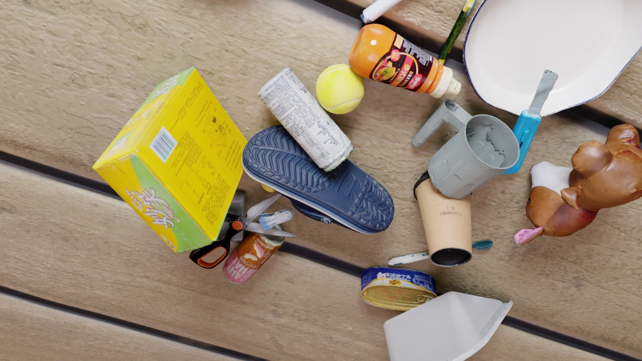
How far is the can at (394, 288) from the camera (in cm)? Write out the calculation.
Edge pixels: (360, 286), (436, 292)
True size ~ 14.7 cm
Size in pixels = sqrt((436 - 360)**2 + (292 - 286)**2) = 76 px
Focal length ~ 460 px
Distance from the camera = focal length * true size / size in pixels = 460 * 14.7 / 76 = 89.0 cm
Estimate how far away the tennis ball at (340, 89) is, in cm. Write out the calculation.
Edge pixels: (340, 64), (340, 114)
True size ~ 6.7 cm
Size in pixels = 114 - 64 = 50 px
Distance from the camera = focal length * true size / size in pixels = 460 * 6.7 / 50 = 61.6 cm
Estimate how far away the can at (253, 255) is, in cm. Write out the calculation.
Edge pixels: (273, 235), (229, 281)
True size ~ 11.7 cm
Size in pixels = sqrt((273 - 229)**2 + (281 - 235)**2) = 64 px
Distance from the camera = focal length * true size / size in pixels = 460 * 11.7 / 64 = 84.1 cm
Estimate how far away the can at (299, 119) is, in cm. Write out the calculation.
Edge pixels: (270, 78), (341, 162)
True size ~ 15.1 cm
Size in pixels = sqrt((341 - 270)**2 + (162 - 78)**2) = 110 px
Distance from the camera = focal length * true size / size in pixels = 460 * 15.1 / 110 = 63.1 cm
